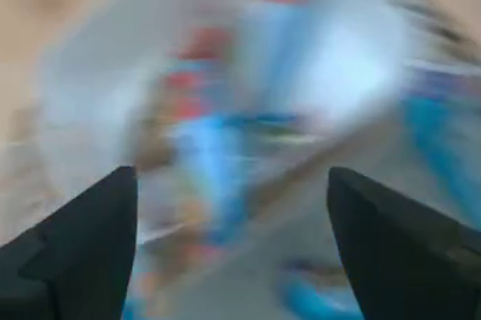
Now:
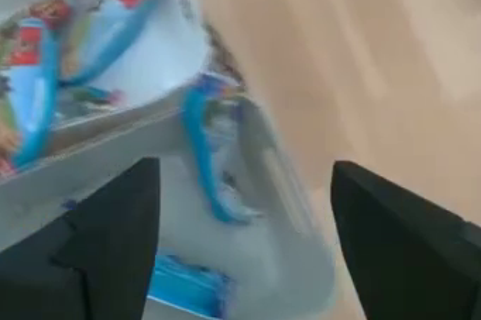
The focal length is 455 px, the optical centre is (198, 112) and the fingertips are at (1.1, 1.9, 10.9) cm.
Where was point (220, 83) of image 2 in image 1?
[451, 78]
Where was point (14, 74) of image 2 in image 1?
[186, 130]
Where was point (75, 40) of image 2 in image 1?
[239, 64]
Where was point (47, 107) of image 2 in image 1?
[231, 162]
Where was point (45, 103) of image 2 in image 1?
[227, 157]
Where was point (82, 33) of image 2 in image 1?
[243, 53]
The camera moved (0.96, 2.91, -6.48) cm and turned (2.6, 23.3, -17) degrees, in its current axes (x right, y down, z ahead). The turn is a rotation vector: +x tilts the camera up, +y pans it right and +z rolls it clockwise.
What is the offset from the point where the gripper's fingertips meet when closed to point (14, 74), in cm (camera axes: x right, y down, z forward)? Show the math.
Match in image 1: (186, 130)
Lens distortion: small
With the camera's turn undone = (186, 130) rotated by (-2.6, -23.3, 17) degrees = (-19, 119)
Parallax in y = 119 - 74 = 45 px
Pixels from centre = 119 - 112 = 7 px
Depth = (focal length · move down - pixels from centre · move ahead) / parallax = (455 · 2.91 - 7 · (-6.48)) / 45 = (1324.05 - (-45.36)) / 45 = 1369.41 / 45 = 30.4 cm
Right of the camera = (x - centre x) · depth / focal length = (14 - 198) · 30.4 / 455 = -12.3 cm
Down from the camera = (y - centre y) · depth / focal length = (74 - 112) · 30.4 / 455 = -2.5 cm
From the fingertips = (right, down, depth) - fingertips = (-12.3, -2.5, 30.4) - (1.1, 1.9, 10.9) = (-13.4, -4.4, 19.5) cm
Would closing now pinch that exact spot? no
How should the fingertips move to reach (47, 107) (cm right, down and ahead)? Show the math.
Match in image 1: (231, 162)
Lens distortion: small
With the camera's turn undone = (231, 162) rotated by (-2.6, -23.3, 17) degrees = (21, 166)
Parallax in y = 166 - 107 = 59 px
Pixels from centre = 166 - 112 = 54 px
Depth = (focal length · move down - pixels from centre · move ahead) / parallax = (455 · 2.91 - 54 · (-6.48)) / 59 = (1324.05 - (-349.92)) / 59 = 1673.97 / 59 = 28.4 cm
Right of the camera = (x - centre x) · depth / focal length = (47 - 198) · 28.4 / 455 = -9.4 cm
Down from the camera = (y - centre y) · depth / focal length = (107 - 112) · 28.4 / 455 = -0.3 cm
From the fingertips = (right, down, depth) - fingertips = (-9.4, -0.3, 28.4) - (1.1, 1.9, 10.9) = (-10.5, -2.2, 17.5) cm
Would closing now pinch that exact spot? no
